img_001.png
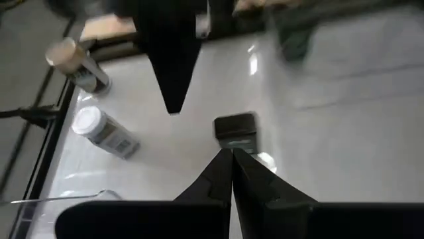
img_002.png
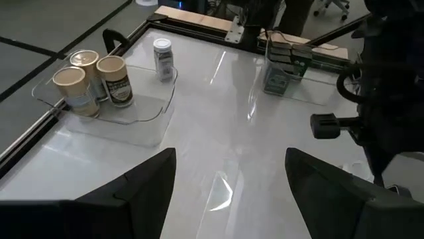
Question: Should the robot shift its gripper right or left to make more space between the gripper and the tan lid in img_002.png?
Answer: right

